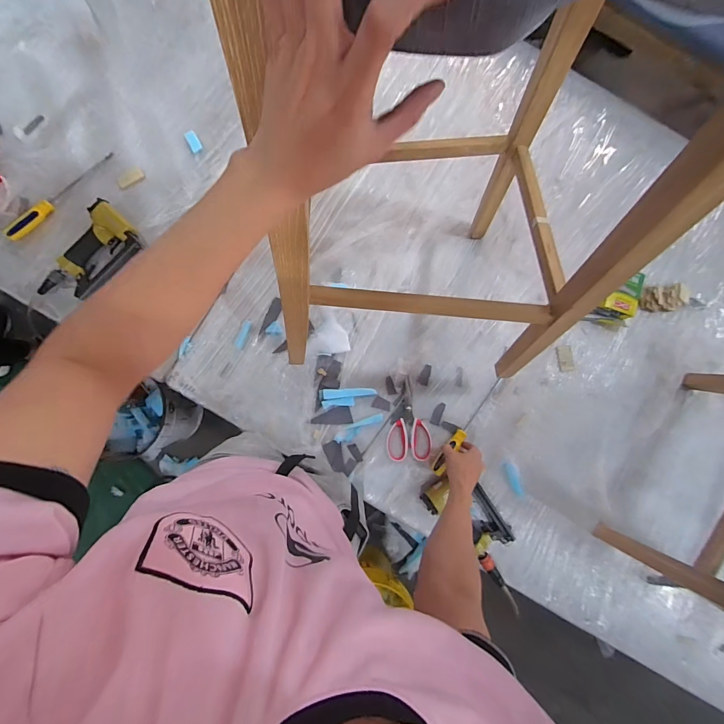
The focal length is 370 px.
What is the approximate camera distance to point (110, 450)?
111.3cm

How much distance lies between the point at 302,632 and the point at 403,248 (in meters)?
0.78

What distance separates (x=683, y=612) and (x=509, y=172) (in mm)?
1070

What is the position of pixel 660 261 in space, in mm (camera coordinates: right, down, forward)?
(722, -242, 888)

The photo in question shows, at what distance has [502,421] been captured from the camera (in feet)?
2.79

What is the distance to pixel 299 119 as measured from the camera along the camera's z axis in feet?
0.76

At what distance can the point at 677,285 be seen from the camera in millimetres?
890

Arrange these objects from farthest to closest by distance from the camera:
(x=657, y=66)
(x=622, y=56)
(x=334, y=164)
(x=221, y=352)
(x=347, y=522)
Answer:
(x=622, y=56) → (x=657, y=66) → (x=221, y=352) → (x=347, y=522) → (x=334, y=164)

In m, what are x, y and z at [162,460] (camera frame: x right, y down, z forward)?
(-0.735, 0.361, 1.350)

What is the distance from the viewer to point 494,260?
879 mm

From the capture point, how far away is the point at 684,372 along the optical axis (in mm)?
882

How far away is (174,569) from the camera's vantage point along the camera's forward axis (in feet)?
0.66

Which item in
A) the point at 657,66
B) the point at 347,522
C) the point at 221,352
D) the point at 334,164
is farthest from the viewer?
the point at 657,66

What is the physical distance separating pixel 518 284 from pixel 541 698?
180.0 cm

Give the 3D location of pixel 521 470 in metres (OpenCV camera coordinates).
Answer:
(0.364, 0.249, 0.838)

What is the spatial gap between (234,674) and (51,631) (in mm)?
80

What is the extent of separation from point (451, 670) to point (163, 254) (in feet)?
1.23

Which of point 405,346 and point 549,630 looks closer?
point 405,346

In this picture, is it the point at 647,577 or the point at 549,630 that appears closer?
the point at 647,577

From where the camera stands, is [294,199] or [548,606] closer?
[294,199]

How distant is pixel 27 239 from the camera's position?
0.81m

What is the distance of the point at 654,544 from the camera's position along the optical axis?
2.774ft

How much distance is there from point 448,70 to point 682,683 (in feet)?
5.05
